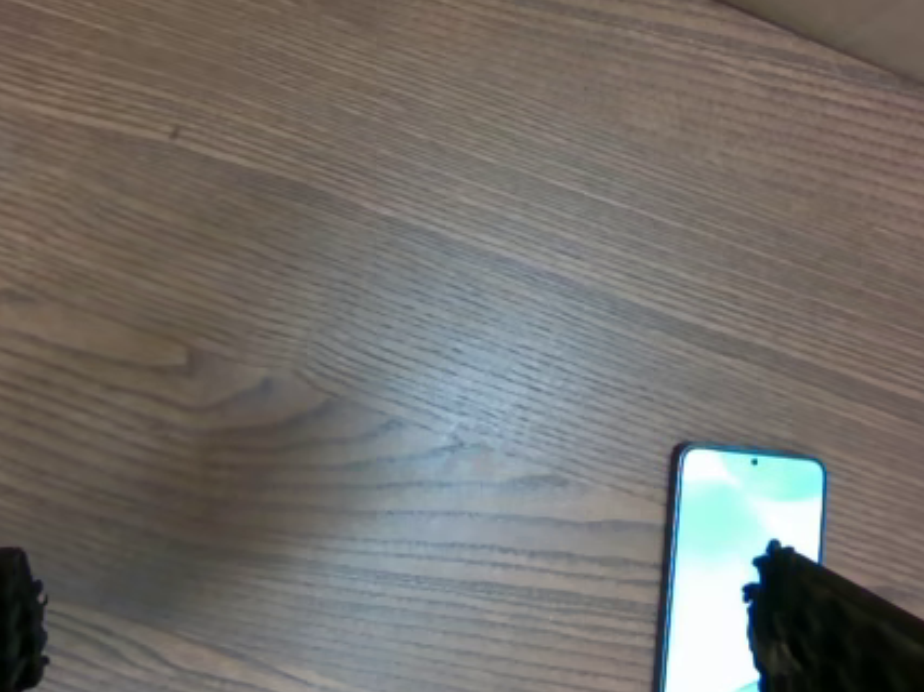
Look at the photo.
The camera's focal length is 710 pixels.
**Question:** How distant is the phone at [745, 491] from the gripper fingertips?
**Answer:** 29.8 centimetres

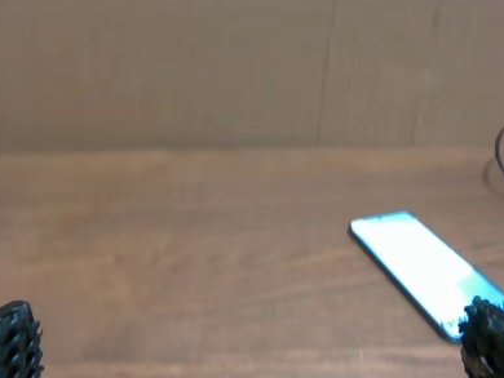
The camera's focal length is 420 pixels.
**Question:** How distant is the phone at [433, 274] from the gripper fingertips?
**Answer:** 32.6 centimetres

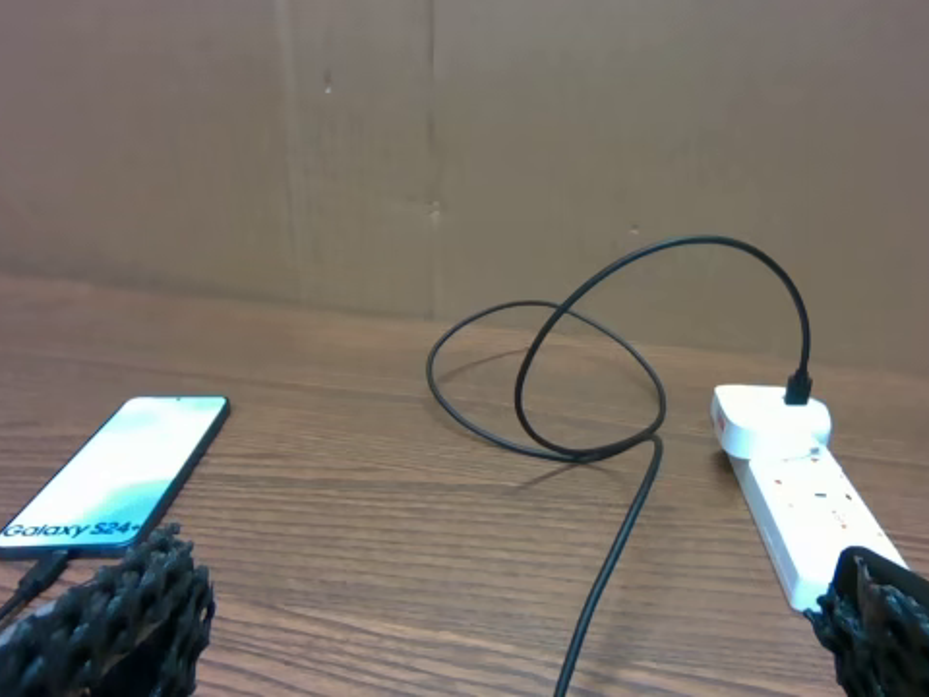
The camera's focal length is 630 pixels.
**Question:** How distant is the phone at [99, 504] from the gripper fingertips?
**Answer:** 36.6 centimetres

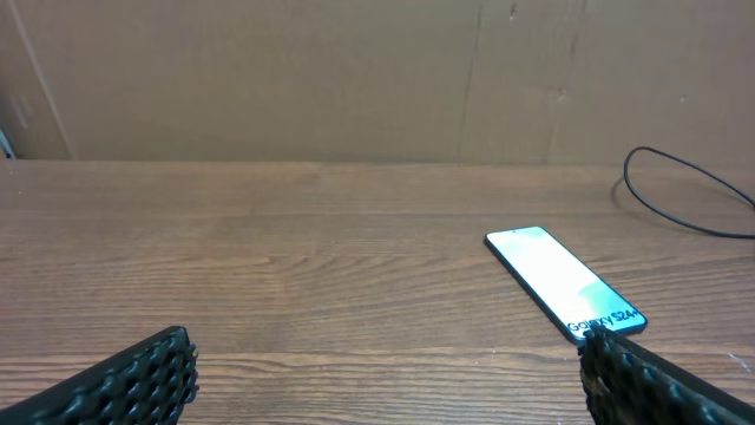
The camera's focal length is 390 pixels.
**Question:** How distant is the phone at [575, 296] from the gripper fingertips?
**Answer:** 31.1 centimetres

